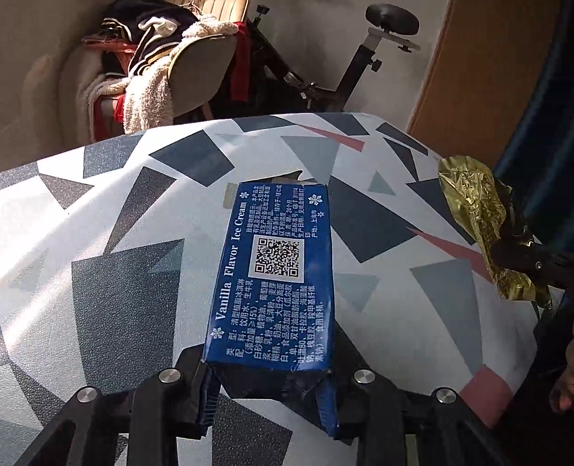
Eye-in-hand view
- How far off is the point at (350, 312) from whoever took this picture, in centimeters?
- 23.5 cm
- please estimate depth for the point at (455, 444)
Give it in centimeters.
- 4.5 cm
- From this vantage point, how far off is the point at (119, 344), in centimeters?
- 17.5 cm
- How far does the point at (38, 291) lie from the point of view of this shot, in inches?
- 7.1 in
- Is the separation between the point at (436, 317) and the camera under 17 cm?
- nope
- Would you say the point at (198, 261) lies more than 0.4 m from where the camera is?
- nope
